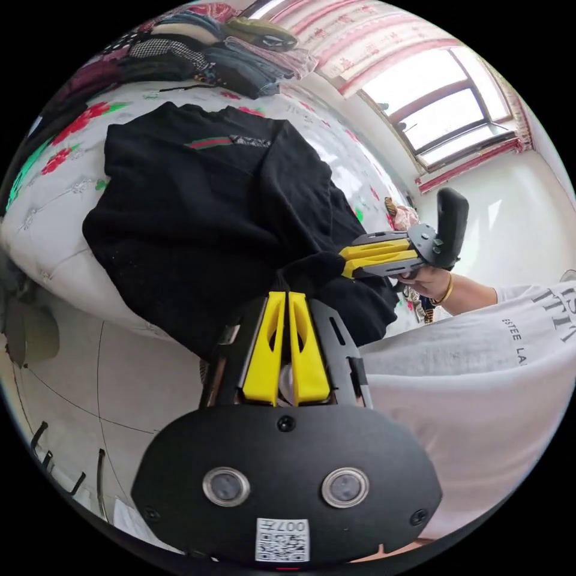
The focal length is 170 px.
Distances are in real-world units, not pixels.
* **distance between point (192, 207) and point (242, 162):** 5.9 inches.
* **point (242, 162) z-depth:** 9.2 inches.
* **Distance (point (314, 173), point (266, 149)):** 4.9 inches.
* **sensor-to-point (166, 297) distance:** 5.4 inches.
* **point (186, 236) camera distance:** 6.1 inches.
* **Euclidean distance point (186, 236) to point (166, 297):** 2.7 inches.
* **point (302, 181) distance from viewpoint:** 12.0 inches.
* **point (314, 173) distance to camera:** 13.4 inches.
